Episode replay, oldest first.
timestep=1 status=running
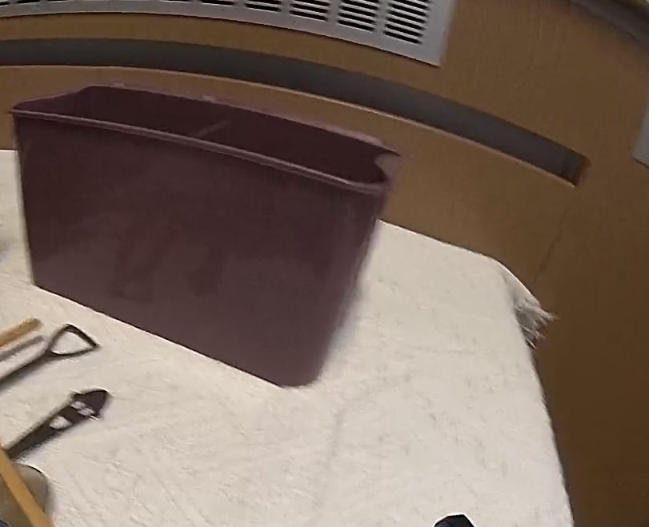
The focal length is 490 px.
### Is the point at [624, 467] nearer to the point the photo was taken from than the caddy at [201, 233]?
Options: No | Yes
No

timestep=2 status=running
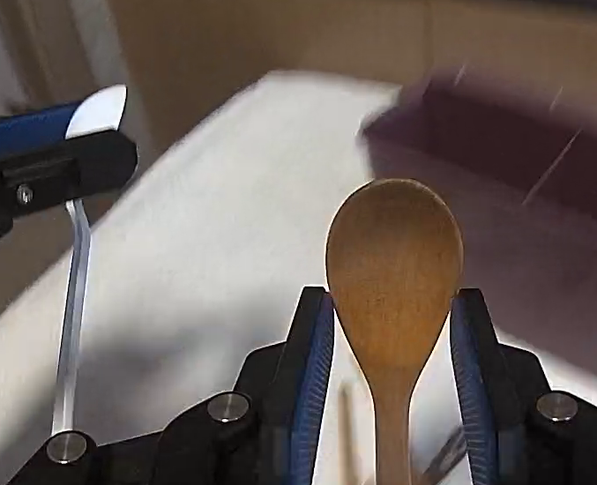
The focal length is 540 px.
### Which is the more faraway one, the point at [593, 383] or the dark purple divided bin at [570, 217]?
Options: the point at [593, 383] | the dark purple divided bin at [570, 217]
the point at [593, 383]

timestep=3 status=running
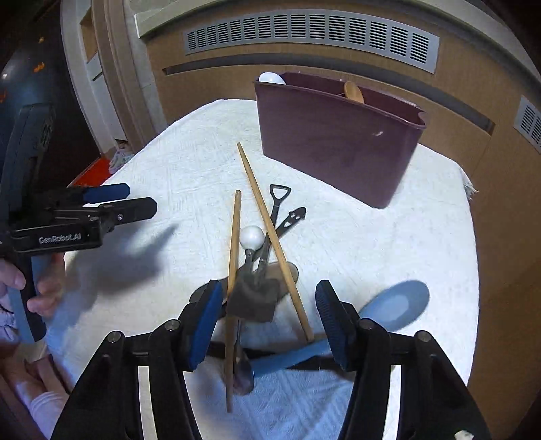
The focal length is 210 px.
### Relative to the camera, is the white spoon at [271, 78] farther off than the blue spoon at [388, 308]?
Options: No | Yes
Yes

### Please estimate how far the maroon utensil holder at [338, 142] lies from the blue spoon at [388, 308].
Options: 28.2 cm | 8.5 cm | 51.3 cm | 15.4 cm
15.4 cm

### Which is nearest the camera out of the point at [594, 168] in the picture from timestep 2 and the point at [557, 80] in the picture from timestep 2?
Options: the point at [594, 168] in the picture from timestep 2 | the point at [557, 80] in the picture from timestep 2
the point at [594, 168] in the picture from timestep 2

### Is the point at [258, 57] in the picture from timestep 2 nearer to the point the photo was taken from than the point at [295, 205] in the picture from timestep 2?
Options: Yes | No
No

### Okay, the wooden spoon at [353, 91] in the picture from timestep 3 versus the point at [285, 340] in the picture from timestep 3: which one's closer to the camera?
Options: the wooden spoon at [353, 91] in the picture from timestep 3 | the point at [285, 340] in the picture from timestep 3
the point at [285, 340] in the picture from timestep 3

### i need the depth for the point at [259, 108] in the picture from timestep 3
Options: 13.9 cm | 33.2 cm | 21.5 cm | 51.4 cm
21.5 cm

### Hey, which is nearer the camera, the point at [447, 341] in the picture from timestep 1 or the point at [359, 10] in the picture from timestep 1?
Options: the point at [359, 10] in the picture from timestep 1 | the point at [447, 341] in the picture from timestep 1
the point at [447, 341] in the picture from timestep 1

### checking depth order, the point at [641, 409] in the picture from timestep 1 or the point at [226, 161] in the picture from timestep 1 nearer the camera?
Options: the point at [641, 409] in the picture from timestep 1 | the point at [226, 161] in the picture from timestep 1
the point at [226, 161] in the picture from timestep 1

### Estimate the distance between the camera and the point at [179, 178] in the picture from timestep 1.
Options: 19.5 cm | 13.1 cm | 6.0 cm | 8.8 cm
19.5 cm

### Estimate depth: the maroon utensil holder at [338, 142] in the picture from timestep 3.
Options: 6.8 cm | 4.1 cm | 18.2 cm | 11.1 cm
18.2 cm

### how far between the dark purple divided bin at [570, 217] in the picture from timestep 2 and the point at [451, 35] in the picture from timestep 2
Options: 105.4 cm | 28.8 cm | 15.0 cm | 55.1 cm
28.8 cm

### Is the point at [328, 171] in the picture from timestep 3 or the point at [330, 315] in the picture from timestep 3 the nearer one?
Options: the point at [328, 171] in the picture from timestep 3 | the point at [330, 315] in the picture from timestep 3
the point at [330, 315] in the picture from timestep 3

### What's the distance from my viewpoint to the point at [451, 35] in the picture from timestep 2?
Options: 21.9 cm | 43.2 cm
43.2 cm

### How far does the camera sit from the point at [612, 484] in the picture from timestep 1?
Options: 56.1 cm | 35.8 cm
56.1 cm

